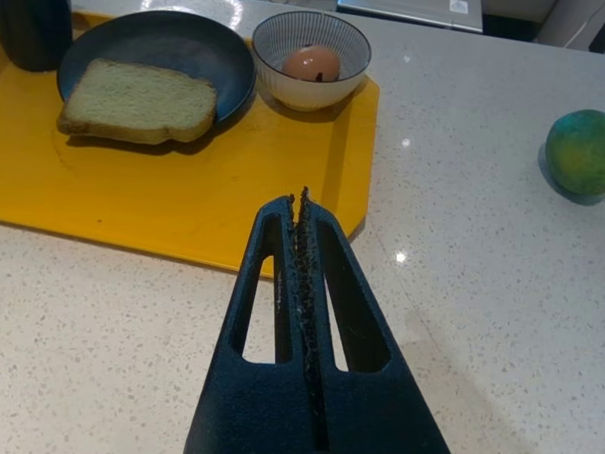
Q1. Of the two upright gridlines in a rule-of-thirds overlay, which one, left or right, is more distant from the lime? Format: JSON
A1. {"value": "left"}

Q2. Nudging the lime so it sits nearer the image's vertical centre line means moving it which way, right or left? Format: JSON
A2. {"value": "left"}

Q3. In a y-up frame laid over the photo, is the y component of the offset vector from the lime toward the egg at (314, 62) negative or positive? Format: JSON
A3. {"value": "positive"}

